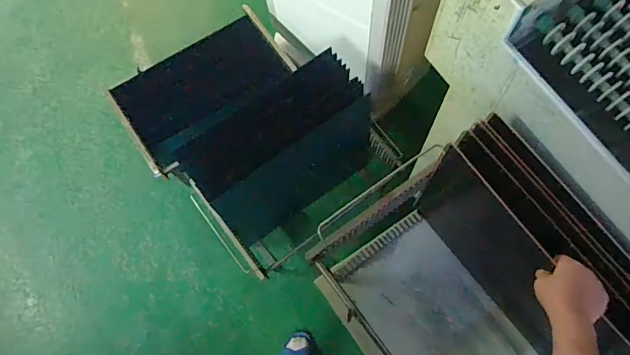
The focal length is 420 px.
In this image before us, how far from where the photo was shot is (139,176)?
5.643ft

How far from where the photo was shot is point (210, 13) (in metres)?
1.912

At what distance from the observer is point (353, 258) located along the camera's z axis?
1.017 m

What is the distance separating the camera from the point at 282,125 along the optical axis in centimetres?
151.9

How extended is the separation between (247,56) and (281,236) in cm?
65.7

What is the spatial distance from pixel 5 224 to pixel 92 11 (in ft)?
3.330

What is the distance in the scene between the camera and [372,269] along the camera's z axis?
3.335 ft

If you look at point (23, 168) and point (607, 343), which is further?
point (23, 168)

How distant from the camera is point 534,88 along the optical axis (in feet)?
2.111

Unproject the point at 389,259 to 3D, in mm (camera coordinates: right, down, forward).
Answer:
(188, 206, 1024)

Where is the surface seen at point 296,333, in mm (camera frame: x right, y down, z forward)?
(-64, 556, 1457)

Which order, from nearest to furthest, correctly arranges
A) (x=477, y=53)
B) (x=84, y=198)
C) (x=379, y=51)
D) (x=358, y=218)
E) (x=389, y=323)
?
(x=477, y=53)
(x=358, y=218)
(x=389, y=323)
(x=379, y=51)
(x=84, y=198)

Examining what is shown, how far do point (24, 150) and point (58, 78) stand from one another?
1.143 feet

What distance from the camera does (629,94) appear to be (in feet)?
2.046

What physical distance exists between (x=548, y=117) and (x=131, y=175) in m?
1.537

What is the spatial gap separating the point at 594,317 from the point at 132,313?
1458 millimetres

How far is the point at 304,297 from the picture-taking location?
1.511 metres

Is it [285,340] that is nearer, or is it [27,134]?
[285,340]

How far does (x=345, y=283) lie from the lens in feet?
3.297

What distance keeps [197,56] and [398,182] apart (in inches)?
41.08

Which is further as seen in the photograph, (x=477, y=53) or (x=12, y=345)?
(x=12, y=345)

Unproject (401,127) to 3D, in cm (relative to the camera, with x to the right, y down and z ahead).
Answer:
(35.9, -19.9, 172.1)

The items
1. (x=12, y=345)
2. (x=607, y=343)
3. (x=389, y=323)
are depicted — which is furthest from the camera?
(x=12, y=345)
